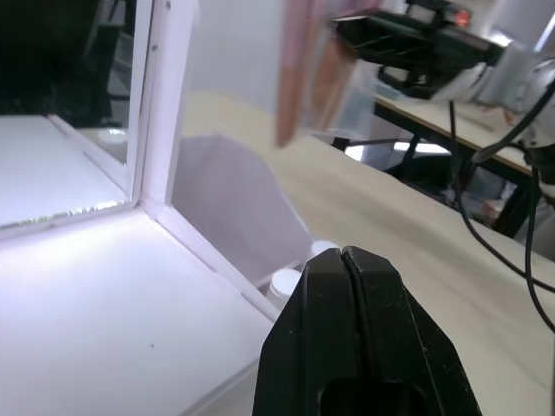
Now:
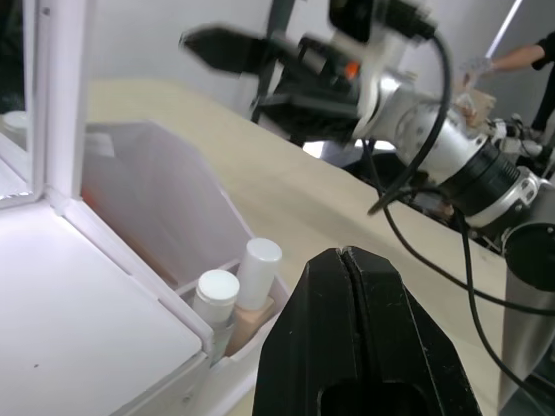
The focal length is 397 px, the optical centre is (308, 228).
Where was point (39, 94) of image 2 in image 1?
[143, 116]
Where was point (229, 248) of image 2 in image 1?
[290, 248]
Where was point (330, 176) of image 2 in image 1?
[375, 178]
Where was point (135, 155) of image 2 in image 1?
[205, 164]
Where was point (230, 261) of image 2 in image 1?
[292, 261]
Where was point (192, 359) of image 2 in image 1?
hidden
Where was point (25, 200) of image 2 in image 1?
[124, 207]
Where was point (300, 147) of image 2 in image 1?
[343, 151]
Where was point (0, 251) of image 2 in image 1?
[110, 250]
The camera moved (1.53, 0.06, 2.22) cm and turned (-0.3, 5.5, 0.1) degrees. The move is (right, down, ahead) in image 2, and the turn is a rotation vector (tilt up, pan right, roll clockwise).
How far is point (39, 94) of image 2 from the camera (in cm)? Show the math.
In image 1: (143, 116)
Lens distortion: small
Corrected for the turn = (143, 116) rotated by (0.3, -5.5, -0.1) degrees = (96, 109)
Parallax in x = 96 − 39 = 57 px
Pixels from centre = 96 − 308 = -212 px
Depth = (focal length × move right − pixels from centre × move ahead) / parallax = (397 × 1.53 − (-212) × 2.22) / 57 = (607.41 − (-470.64)) / 57 = 1078.05 / 57 = 18.9 cm
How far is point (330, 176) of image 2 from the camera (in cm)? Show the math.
In image 1: (375, 178)
Lens distortion: small
Corrected for the turn = (375, 178) rotated by (0.3, -5.5, -0.1) degrees = (336, 176)
Parallax in x = 336 − 330 = 6 px, too small to triangulate
Estimated depth ≈ 74.7 cm
